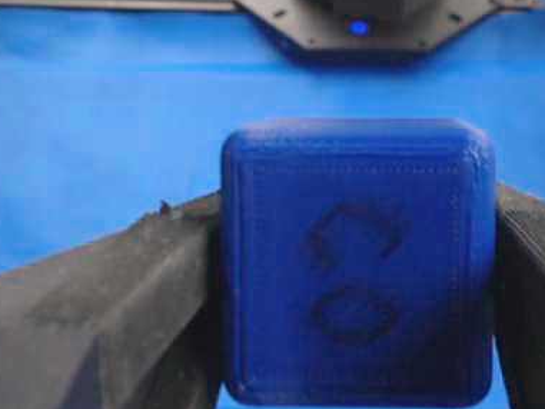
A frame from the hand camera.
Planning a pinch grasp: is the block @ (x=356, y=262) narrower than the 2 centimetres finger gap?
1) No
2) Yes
1) No
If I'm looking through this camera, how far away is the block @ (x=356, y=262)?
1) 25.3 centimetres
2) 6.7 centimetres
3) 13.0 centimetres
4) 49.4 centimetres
3) 13.0 centimetres
